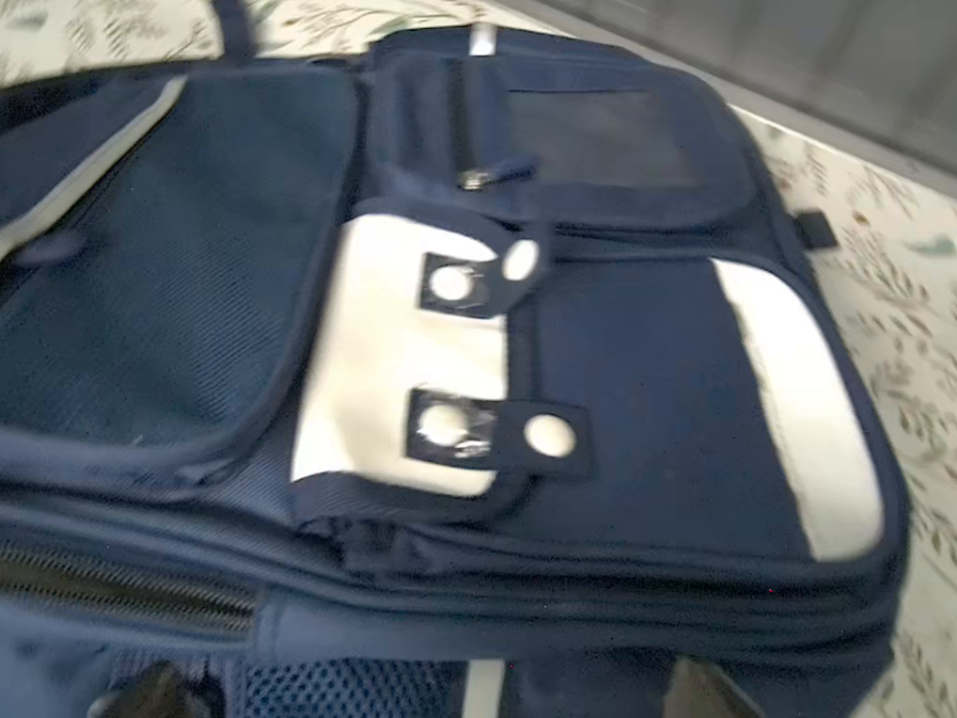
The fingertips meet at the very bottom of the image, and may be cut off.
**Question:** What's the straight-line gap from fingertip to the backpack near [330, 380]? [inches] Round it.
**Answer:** 5

